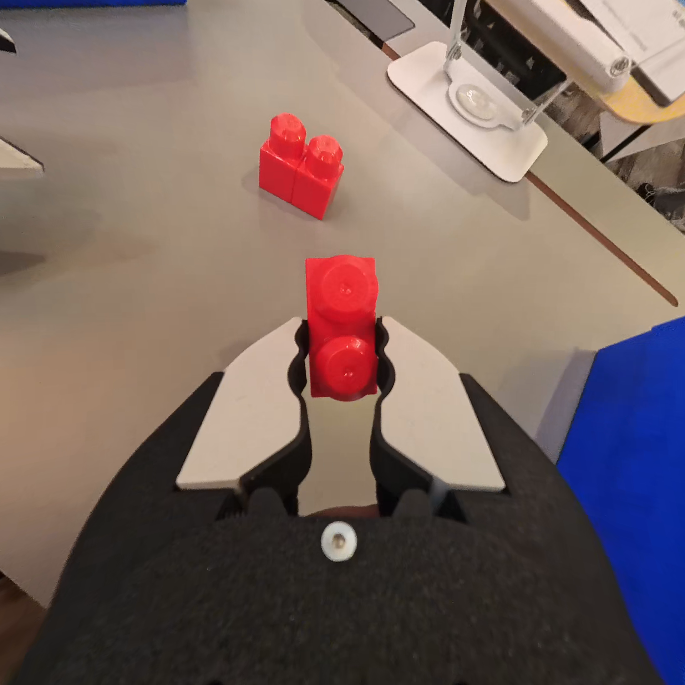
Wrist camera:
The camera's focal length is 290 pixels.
- Which of the spot at (463, 319) and the spot at (62, 557) is at the front, depth-wise?
- the spot at (62, 557)
- Tell me the distance from the camera to the spot at (430, 360). (in centimetres) Round it.
- roughly 10 cm
- What depth does the camera see the spot at (106, 471) at (centimetres)? Round it.
- roughly 17 cm
- how far past the spot at (250, 547) is the spot at (222, 62), depth-wise
(in centimetres) Round it.
- roughly 25 cm
- What's the spatial distance between the spot at (463, 319) and the spot at (106, 471) (centimetres)? Round it.
- roughly 29 cm
- camera to the spot at (57, 558) distance pls
(in centimetres) Round it.
- roughly 15 cm
